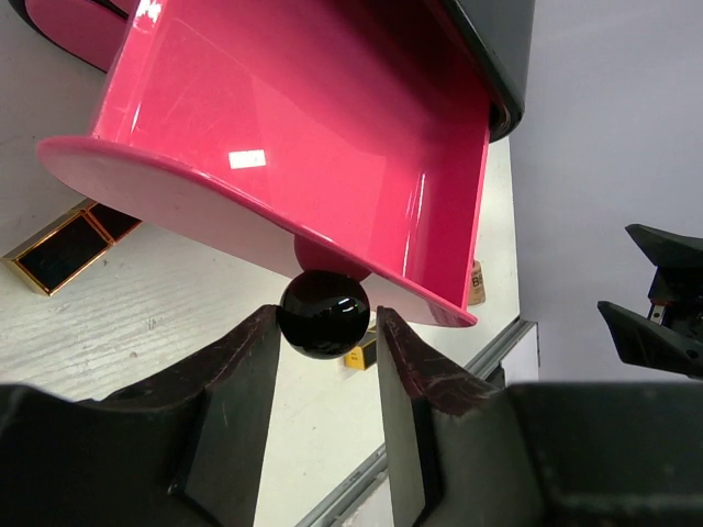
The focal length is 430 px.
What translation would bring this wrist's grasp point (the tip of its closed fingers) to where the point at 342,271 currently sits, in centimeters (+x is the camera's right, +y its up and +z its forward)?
(0.5, 1.5, 0.0)

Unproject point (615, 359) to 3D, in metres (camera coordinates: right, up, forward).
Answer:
(0.489, -0.165, 0.766)

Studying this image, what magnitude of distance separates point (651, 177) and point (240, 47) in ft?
2.41

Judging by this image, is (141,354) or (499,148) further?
(499,148)

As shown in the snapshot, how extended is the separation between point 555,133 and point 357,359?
1.912 feet

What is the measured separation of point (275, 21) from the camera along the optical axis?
0.16 meters

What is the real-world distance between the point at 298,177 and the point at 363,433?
0.31 meters

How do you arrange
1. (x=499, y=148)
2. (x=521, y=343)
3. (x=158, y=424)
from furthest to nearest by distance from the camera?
(x=521, y=343)
(x=499, y=148)
(x=158, y=424)

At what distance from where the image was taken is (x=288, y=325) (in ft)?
0.46

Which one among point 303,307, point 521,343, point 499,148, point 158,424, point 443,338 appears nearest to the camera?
point 158,424

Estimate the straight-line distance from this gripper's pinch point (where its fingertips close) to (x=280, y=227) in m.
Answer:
0.04

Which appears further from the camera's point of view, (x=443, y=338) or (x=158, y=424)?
(x=443, y=338)

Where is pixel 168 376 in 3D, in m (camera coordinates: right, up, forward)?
(-0.035, -0.022, 0.086)

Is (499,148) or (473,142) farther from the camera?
(499,148)

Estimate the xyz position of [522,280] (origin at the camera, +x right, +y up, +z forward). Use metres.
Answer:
(0.346, -0.025, 0.831)

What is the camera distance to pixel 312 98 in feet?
0.59

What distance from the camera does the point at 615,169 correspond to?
69.3cm

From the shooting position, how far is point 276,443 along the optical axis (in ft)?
1.10

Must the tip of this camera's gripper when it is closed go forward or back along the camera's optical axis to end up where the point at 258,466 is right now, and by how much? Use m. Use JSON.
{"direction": "back", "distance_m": 0.038}

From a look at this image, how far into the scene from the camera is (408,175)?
23.5cm

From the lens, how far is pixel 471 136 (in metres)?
0.23

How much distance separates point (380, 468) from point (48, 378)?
33.5 centimetres

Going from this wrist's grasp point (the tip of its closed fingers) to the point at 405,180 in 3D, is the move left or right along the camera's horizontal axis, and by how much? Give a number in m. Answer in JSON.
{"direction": "right", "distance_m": 0.039}

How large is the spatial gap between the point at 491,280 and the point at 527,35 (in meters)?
0.50

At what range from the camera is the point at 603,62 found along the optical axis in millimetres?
668

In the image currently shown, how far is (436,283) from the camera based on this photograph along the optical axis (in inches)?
8.52

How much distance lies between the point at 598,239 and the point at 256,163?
737mm
